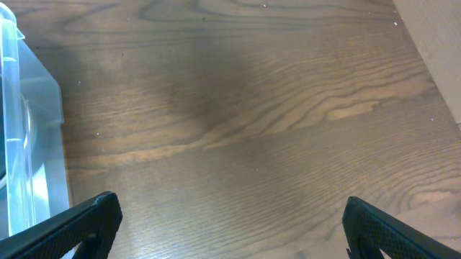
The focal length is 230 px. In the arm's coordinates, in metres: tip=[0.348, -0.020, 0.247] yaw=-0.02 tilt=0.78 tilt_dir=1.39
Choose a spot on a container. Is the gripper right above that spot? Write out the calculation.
Container: at (21, 197)
Where the gripper would land: (201, 211)
Offset right in the image ≈ -0.153 m
Offset up in the image ≈ 0.010 m
Image right, in the arm's axes = (cos(yaw), sin(yaw)) = (cos(-0.02), sin(-0.02)) = (1.000, -0.020)
Image up, in the arm's axes = (-sin(yaw), cos(yaw)) = (0.020, 1.000)
Move = offset right * image right + offset up * image up = -0.153 * (1.000, -0.020) + 0.010 * (0.020, 1.000) = (-0.153, 0.013) m
Goal = tip + move = (0.348, -0.020) + (-0.153, 0.013) = (0.195, -0.007) m
Distance to move = sqrt((-0.153)^2 + 0.013^2) = 0.154 m
Lined up (within 0.02 m)? 0.154 >= 0.02, so no
